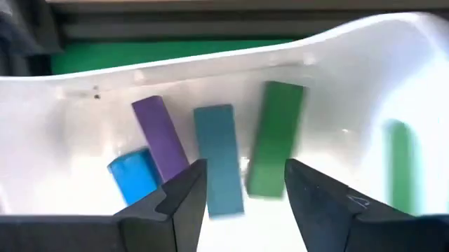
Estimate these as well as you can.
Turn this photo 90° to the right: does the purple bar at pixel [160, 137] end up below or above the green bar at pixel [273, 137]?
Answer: above
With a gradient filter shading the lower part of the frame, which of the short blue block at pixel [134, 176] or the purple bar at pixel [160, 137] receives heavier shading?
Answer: the short blue block
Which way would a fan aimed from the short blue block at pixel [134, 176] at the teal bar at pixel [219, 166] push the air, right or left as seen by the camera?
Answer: right
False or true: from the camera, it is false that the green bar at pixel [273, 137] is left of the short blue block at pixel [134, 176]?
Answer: true
